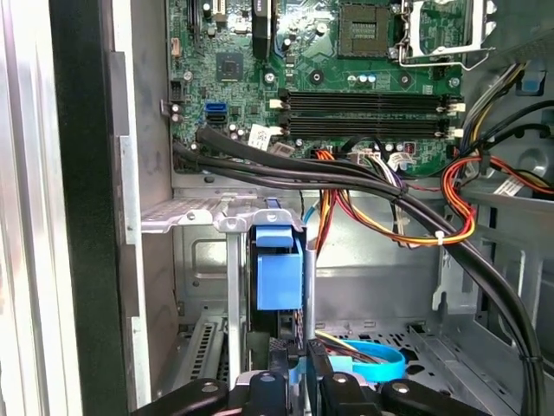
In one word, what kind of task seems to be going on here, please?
Disassembly
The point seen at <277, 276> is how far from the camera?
about 15.9 centimetres
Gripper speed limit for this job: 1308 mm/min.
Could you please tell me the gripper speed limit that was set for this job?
1308 mm/min
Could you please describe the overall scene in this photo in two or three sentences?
The photo looks into an open metal computer case with a green circuit board at the top and bundles of black and multicoloured cables running across the middle. Below the cables is a metal bracket holding a bright blue part, with a light blue loop-shaped object near the bottom. Black gripper parts reach in from the bottom edge.
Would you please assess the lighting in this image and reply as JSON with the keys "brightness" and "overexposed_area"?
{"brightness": "bright", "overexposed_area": "left edge"}
